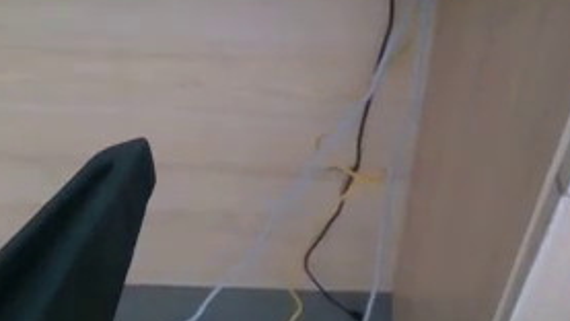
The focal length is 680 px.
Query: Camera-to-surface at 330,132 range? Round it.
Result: Around 102 cm.
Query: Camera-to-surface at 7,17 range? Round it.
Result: Around 95 cm.
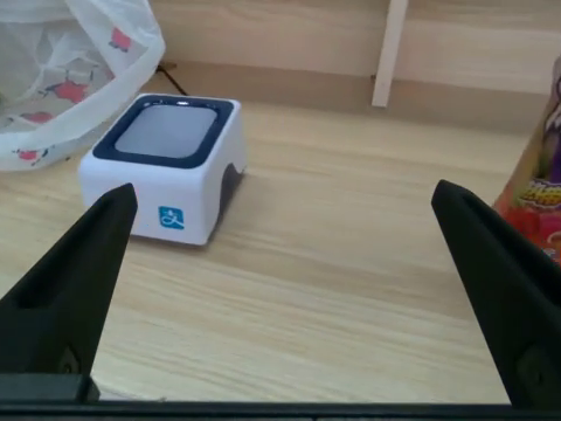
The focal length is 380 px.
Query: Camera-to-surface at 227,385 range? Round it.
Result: Around 21 cm.
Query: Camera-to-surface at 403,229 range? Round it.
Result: Around 31 cm.
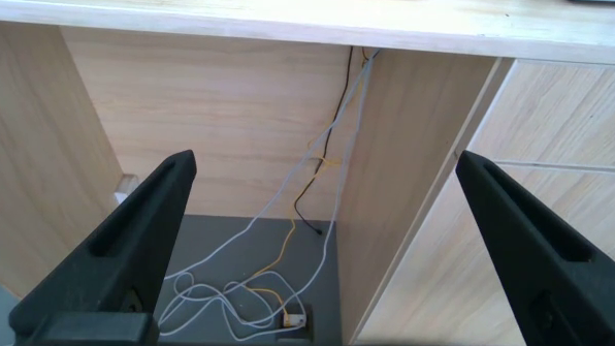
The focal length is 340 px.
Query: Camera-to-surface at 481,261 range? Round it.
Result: Around 56 cm.
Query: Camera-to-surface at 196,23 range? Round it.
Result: Around 27 cm.
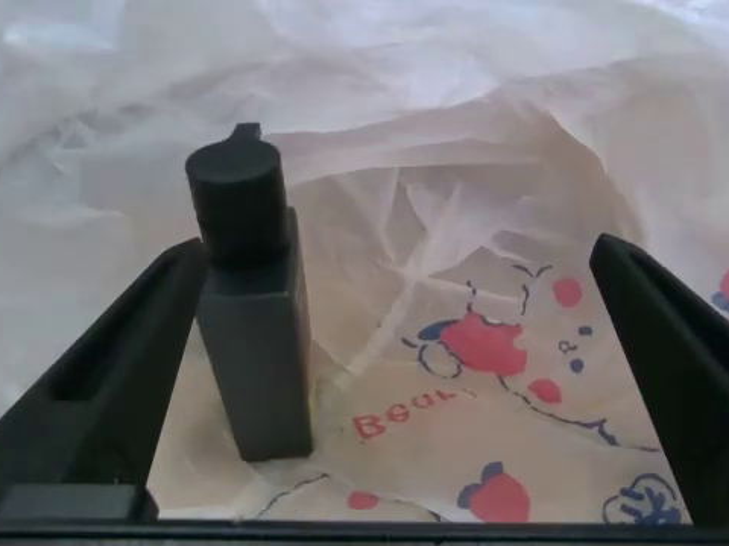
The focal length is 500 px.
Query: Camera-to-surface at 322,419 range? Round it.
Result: Around 24 cm.
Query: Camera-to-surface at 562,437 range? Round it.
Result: Around 24 cm.
